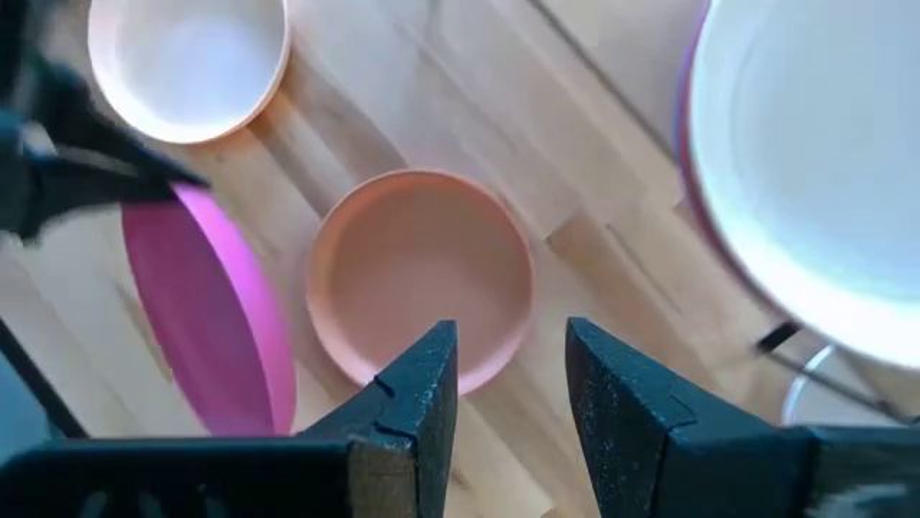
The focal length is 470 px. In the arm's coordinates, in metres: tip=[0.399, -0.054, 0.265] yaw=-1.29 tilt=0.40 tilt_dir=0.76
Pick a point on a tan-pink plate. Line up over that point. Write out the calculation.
Tan-pink plate: at (417, 274)
Going straight down, the gripper lands at: (545, 280)
Gap right in the image ≈ -0.105 m
Gap up in the image ≈ 0.004 m
Image right, in the arm's axes = (cos(yaw), sin(yaw)) = (cos(-1.29), sin(-1.29)) = (0.277, -0.961)
Image up, in the arm's axes = (-sin(yaw), cos(yaw)) = (0.961, 0.277)
Move = gap right * image right + gap up * image up = -0.105 * (0.277, -0.961) + 0.004 * (0.961, 0.277) = (-0.025, 0.102) m
New position = tip + move = (0.399, -0.054) + (-0.025, 0.102) = (0.374, 0.048) m
Length of the move = sqrt((-0.025)^2 + 0.102^2) = 0.105 m
Lined up before moving (within 0.02 m)? 0.105 >= 0.02, so no
